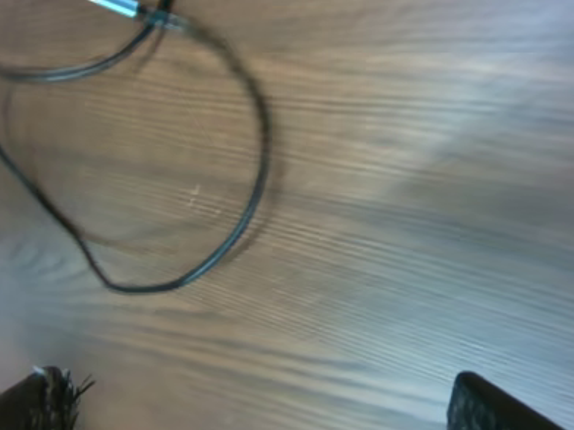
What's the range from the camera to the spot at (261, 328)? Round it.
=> Around 0.29 m
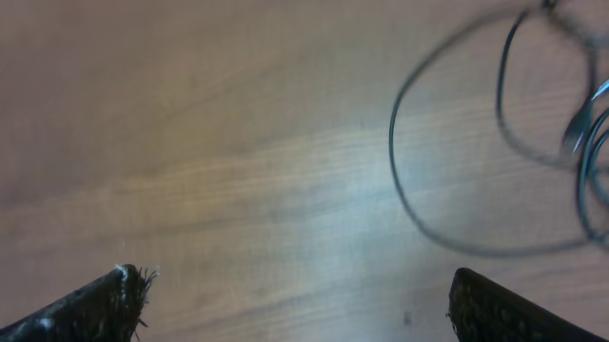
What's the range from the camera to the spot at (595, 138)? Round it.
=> Around 0.29 m
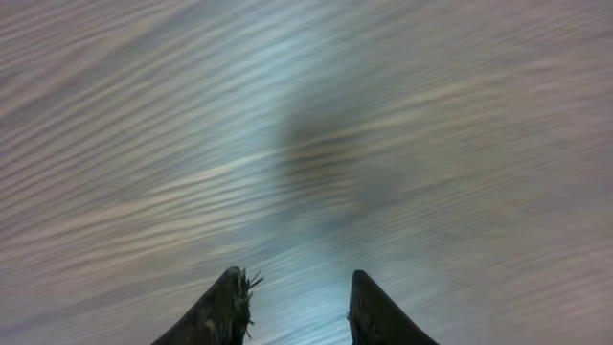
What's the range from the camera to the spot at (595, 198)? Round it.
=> Around 0.26 m
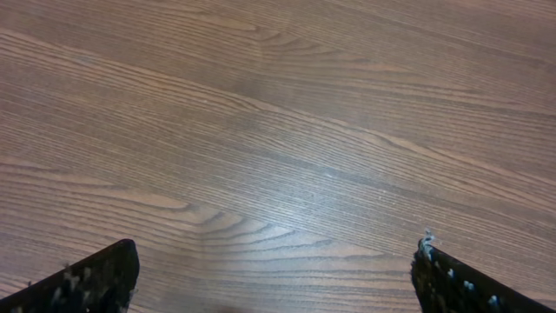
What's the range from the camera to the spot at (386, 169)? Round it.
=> Around 0.39 m
